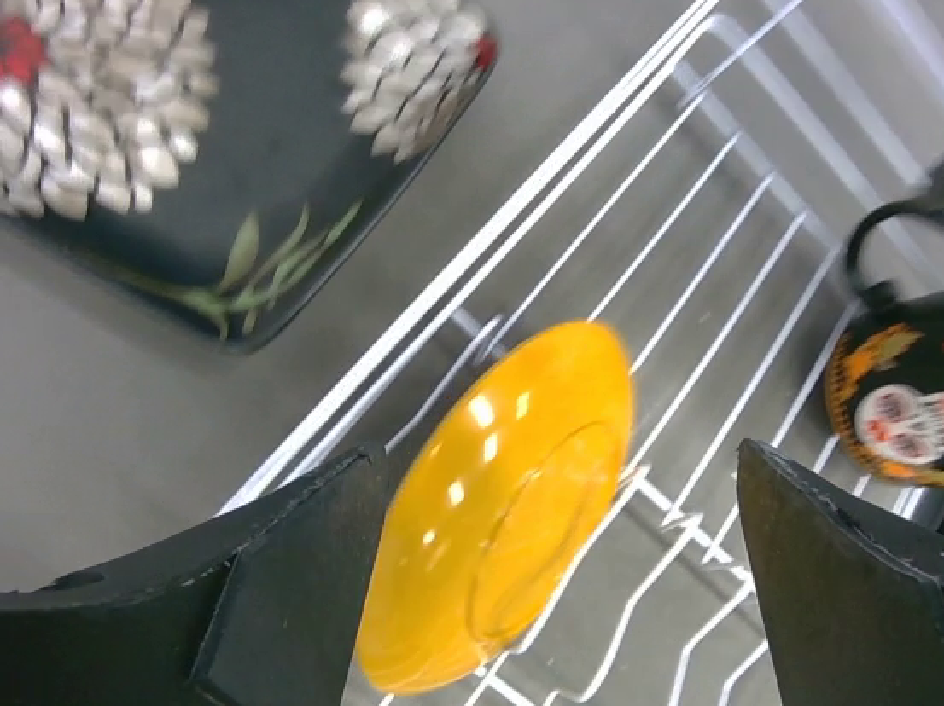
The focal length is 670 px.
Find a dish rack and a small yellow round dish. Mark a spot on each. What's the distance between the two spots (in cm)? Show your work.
Dish rack: pixel (661, 225), depth ~ 36.3 cm
Small yellow round dish: pixel (509, 483), depth ~ 20.5 cm
Difference in the image plane ~ 13.5 cm
Depth difference = 36.3 - 20.5 = 15.8 cm
Total distance = sqrt(difference in the image plane**2 + depth difference**2) = sqrt(13.5**2 + 15.8**2) = 20.8 cm
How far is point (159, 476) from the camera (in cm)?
25.5
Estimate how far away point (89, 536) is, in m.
0.245
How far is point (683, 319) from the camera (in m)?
0.364
